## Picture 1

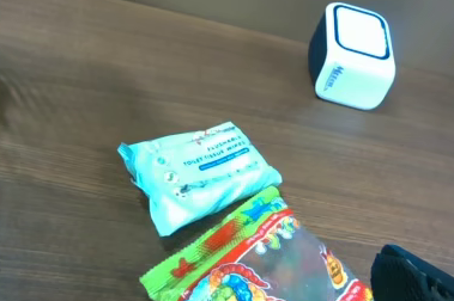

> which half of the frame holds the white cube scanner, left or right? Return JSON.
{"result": "right"}
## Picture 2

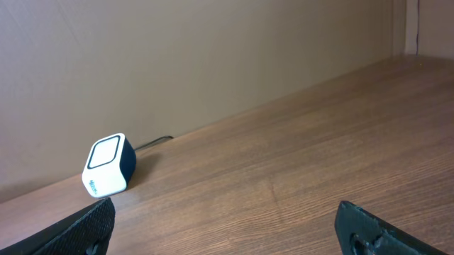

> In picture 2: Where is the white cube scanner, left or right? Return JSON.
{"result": "left"}
